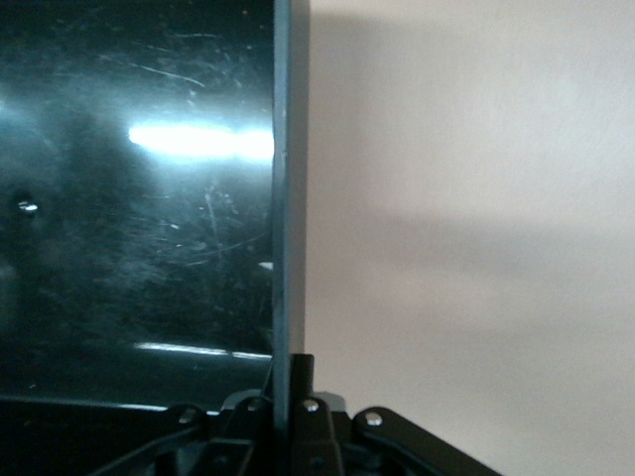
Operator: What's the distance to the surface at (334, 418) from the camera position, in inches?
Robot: Maybe 4.8 in.
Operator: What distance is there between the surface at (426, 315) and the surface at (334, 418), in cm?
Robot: They're about 14.6 cm apart.
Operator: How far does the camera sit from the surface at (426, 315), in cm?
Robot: About 25.1 cm from the camera.
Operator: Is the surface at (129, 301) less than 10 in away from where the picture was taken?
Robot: Yes
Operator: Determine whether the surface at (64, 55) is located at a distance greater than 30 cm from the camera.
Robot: No
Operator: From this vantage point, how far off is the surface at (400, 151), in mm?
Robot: Its depth is about 227 mm.
